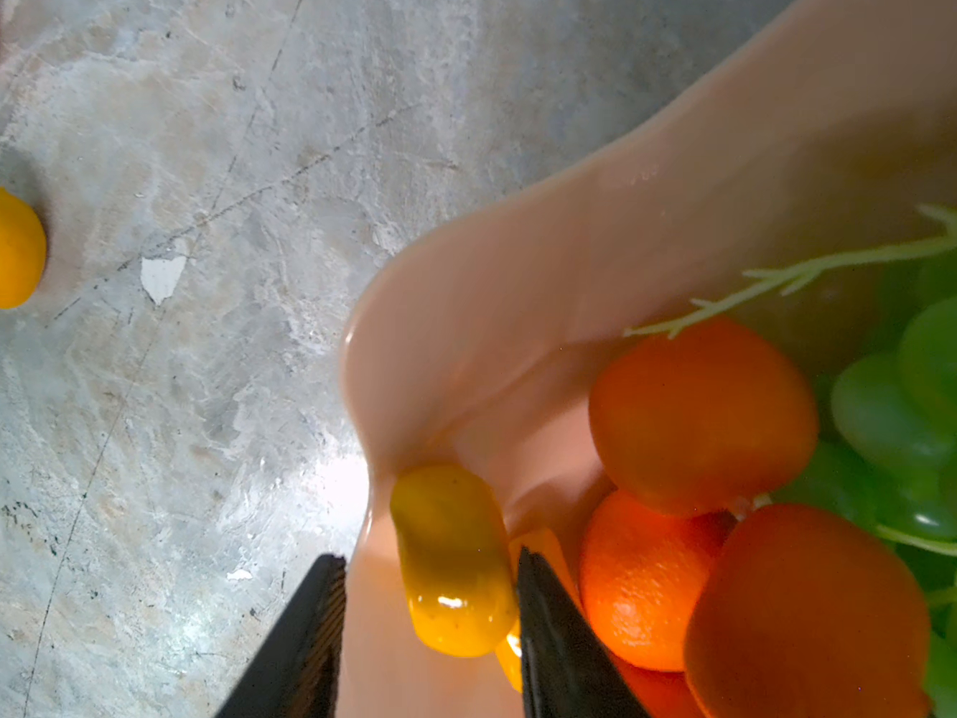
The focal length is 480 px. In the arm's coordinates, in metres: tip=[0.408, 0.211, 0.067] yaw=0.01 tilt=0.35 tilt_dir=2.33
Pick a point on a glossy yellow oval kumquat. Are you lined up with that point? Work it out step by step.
Glossy yellow oval kumquat: pixel (452, 572)
Spot straight below the gripper: (421, 580)
Error right in the image ~ 0.006 m
Error up in the image ~ 0.002 m
Image right, in the arm's axes = (cos(yaw), sin(yaw)) = (cos(0.01), sin(0.01)) = (1.000, 0.010)
Image up, in the arm's axes = (-sin(yaw), cos(yaw)) = (-0.010, 1.000)
Move = error right * image right + error up * image up = 0.006 * (1.000, 0.010) + 0.002 * (-0.010, 1.000) = (0.006, 0.002) m
New position = tip + move = (0.408, 0.211) + (0.006, 0.002) = (0.414, 0.213) m
Distance to move = sqrt(0.006**2 + 0.002**2) = 0.006 m
Lined up (within 0.02 m)? 0.006 < 0.02, so yes
